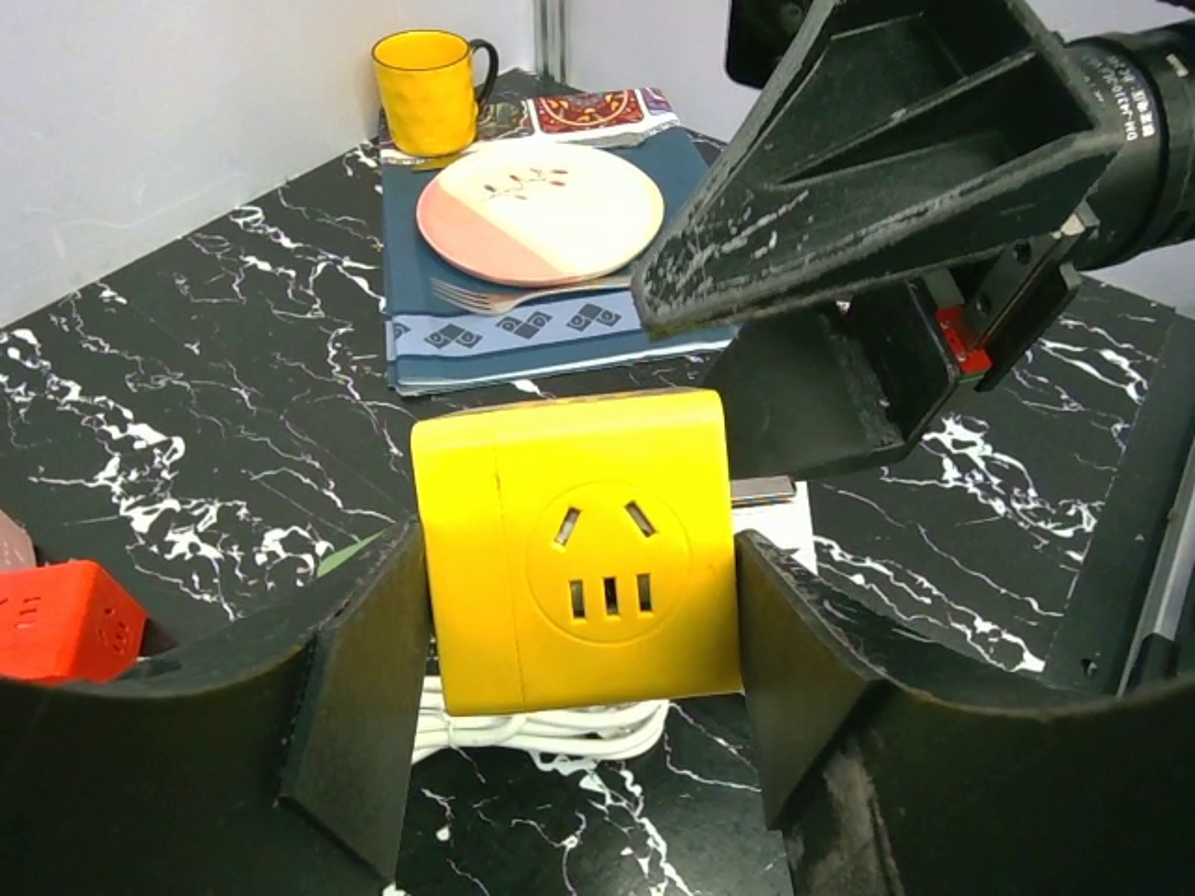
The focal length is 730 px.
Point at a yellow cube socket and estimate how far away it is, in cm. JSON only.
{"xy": [579, 536], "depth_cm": 13.4}
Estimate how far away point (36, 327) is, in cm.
53.8
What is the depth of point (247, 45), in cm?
58.5
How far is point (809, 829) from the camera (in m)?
0.10
